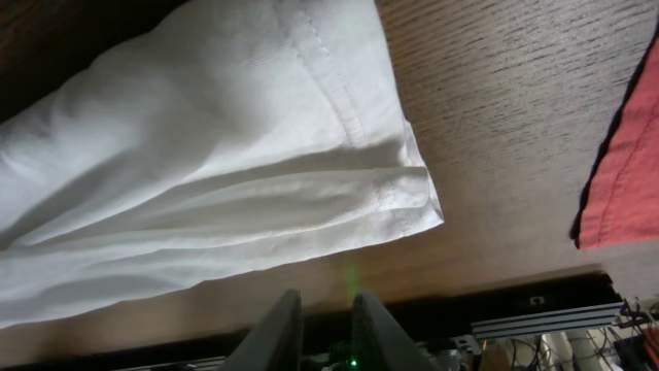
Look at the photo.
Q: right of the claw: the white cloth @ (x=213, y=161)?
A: no
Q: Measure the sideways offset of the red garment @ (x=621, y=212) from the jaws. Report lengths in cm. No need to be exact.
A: right by 15 cm
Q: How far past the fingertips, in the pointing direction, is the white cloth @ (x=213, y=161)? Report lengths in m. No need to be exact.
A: 0.05 m
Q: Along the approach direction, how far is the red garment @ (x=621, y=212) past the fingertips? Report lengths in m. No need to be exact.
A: 0.08 m
